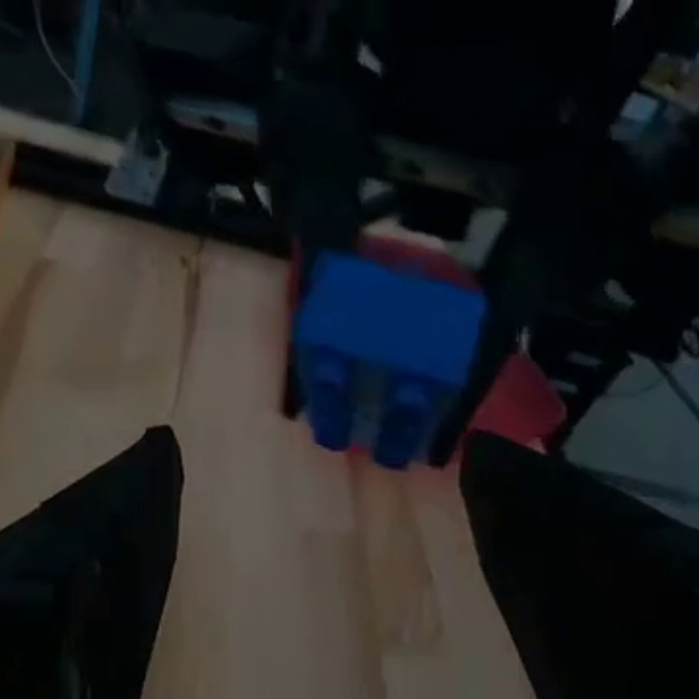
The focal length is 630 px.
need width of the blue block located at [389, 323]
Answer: around 0.031 m
